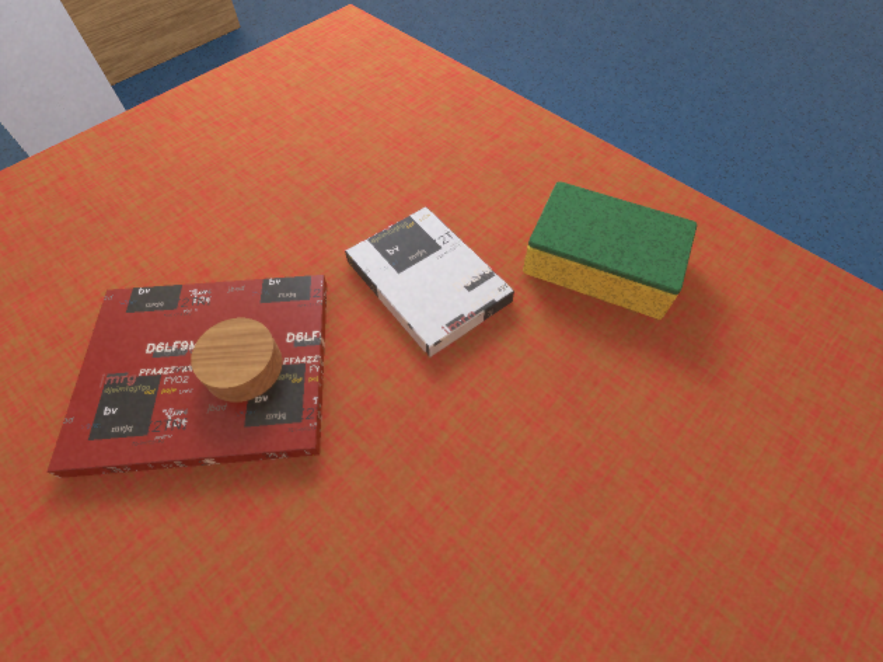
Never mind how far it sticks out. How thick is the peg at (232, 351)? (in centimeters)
5.1
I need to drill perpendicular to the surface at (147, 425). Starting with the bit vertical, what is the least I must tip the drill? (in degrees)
0
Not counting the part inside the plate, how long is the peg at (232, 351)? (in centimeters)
2.1
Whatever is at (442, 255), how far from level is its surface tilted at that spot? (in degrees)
0
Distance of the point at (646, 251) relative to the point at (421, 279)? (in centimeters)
16.5
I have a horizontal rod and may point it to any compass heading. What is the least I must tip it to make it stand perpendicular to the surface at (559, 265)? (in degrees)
1
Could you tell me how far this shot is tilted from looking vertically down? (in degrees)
32
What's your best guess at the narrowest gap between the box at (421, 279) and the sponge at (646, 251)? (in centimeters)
2.5
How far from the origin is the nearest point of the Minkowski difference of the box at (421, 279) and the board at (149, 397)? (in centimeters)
2.4
